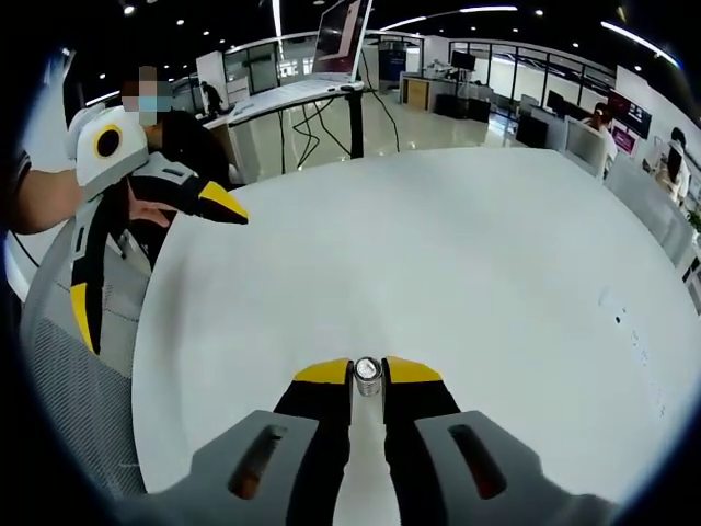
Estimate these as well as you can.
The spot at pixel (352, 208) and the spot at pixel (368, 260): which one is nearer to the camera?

The spot at pixel (368, 260)

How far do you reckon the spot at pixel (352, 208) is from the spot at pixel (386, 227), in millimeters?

Approximately 60 millimeters

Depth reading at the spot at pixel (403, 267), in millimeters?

Approximately 235 millimeters

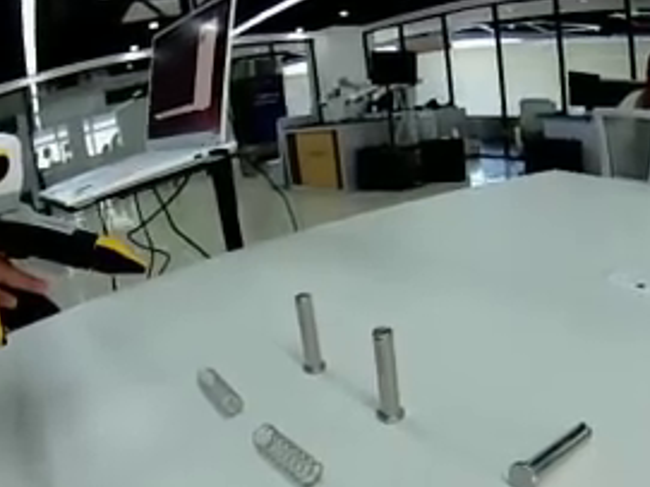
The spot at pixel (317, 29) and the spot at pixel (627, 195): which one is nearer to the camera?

The spot at pixel (627, 195)

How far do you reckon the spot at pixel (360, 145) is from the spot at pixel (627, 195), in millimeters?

Approximately 4484 millimeters

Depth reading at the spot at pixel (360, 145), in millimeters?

Approximately 5253 millimeters

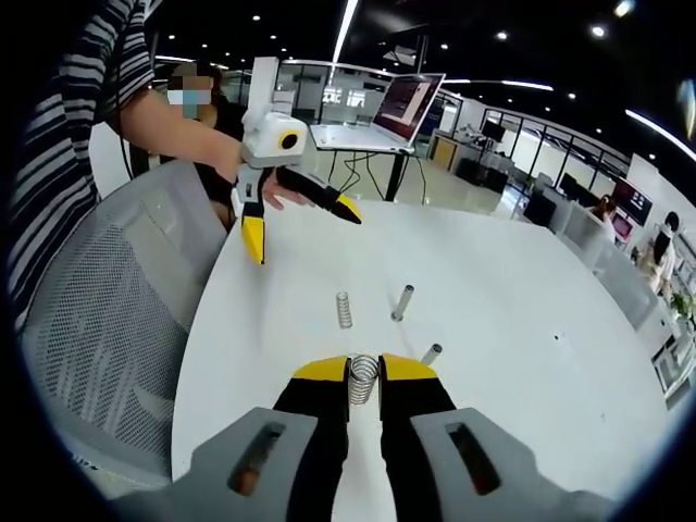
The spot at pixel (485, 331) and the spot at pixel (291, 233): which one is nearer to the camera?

The spot at pixel (485, 331)

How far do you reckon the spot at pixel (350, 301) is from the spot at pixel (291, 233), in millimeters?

Approximately 191 millimeters

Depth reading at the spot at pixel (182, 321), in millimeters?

Approximately 233 millimeters

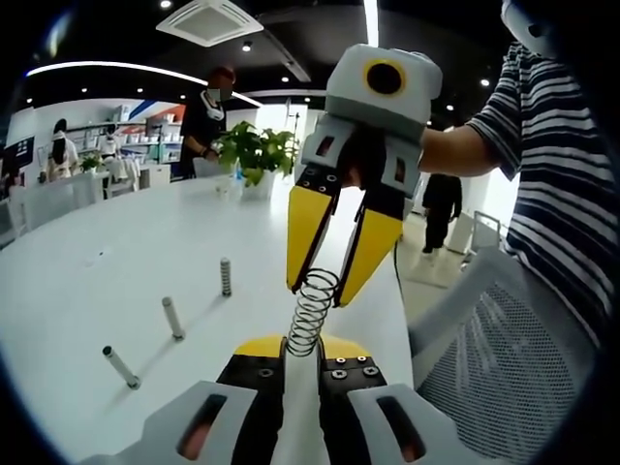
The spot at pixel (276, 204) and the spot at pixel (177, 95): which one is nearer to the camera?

The spot at pixel (276, 204)

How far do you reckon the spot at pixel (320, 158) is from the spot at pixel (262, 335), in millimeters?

Approximately 200 millimeters

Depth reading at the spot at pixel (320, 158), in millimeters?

Approximately 113 millimeters

